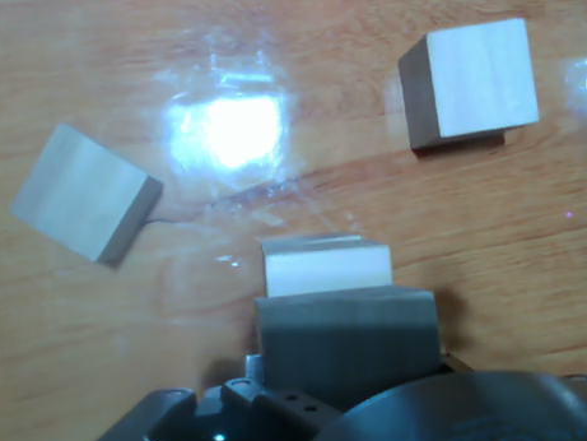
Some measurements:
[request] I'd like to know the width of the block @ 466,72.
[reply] about 7.5 cm
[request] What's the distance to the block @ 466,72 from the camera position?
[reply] about 33.3 cm
